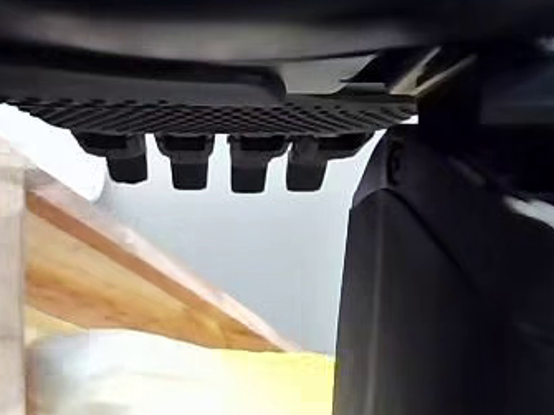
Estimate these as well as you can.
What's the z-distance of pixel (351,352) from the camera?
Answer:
7.6 centimeters
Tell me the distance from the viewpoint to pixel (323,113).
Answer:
7.6 centimeters
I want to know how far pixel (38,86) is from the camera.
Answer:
6.1 centimeters
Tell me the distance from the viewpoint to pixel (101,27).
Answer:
5.0 centimeters
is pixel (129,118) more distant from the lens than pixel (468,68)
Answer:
Yes
